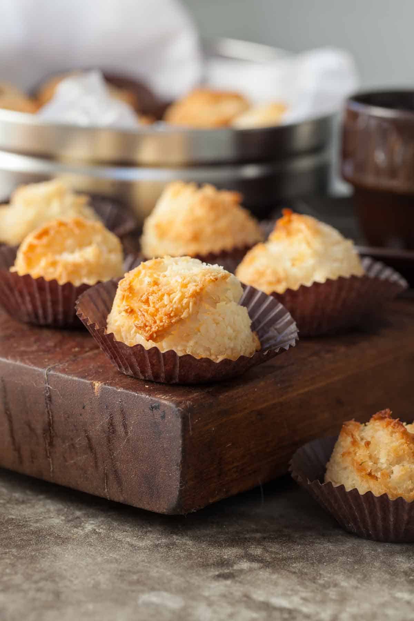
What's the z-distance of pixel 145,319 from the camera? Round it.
0.43m.
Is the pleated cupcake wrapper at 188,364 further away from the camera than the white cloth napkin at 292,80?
No.
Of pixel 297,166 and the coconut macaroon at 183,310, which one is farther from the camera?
Pixel 297,166.
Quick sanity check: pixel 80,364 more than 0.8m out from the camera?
No.
